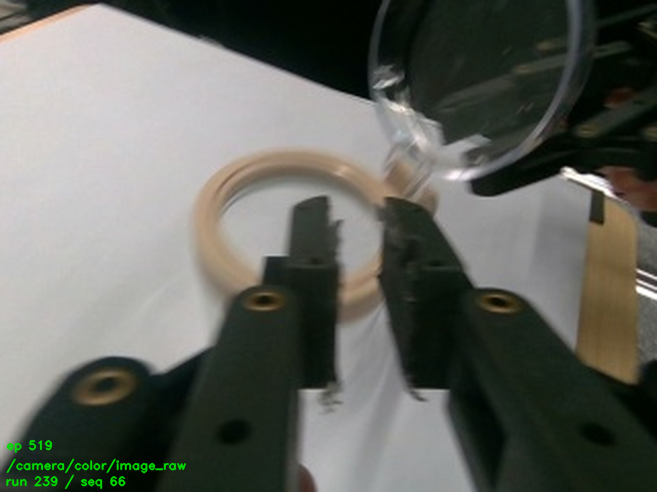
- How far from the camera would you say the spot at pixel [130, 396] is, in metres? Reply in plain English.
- From the viewpoint of this photo, the spot at pixel [130, 396] is 0.059 m away.
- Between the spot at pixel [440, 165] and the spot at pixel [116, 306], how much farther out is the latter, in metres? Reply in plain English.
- The difference in camera distance, the spot at pixel [116, 306] minus the spot at pixel [440, 165], is 0.068 m.
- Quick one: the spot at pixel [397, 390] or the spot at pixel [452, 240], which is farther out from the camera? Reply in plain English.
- Of the two, the spot at pixel [452, 240] and the spot at pixel [397, 390], the farther is the spot at pixel [452, 240].
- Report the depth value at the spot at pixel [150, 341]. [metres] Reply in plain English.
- The spot at pixel [150, 341] appears at a camera distance of 0.225 m.
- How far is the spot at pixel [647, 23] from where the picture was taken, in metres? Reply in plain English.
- The distance between the lens and the spot at pixel [647, 23] is 0.203 m.
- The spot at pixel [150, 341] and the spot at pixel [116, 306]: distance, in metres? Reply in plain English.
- A string stretched from the spot at pixel [150, 341] to the spot at pixel [116, 306] would measure 0.029 m.
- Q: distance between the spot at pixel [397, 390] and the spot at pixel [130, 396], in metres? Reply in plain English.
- Measured point to point, the spot at pixel [397, 390] and the spot at pixel [130, 396] are 0.185 m apart.
